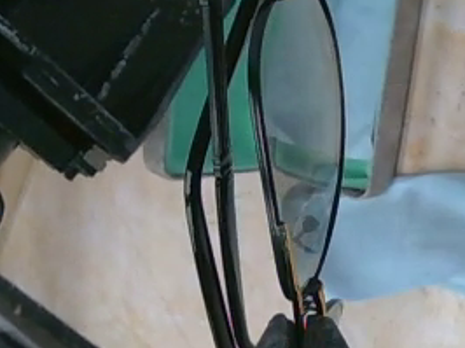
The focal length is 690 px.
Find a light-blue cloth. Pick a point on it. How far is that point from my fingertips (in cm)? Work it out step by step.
Where the fingertips would meet: pixel (308, 328), depth ≈ 14.9 cm
Light-blue cloth: pixel (462, 229), depth ≈ 28.8 cm
Forward = object depth - fingertip depth = 28.8 - 14.9 = 13.9 cm
Right of the fingertips ≈ 6.1 cm
Down from the fingertips ≈ -2.2 cm
Distance = √(forward² + right² + down²) = √(13.9² + 6.1² + (-2.2)²) = 15.3 cm
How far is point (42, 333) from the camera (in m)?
0.59
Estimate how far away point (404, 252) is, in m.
0.31
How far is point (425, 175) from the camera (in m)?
0.30
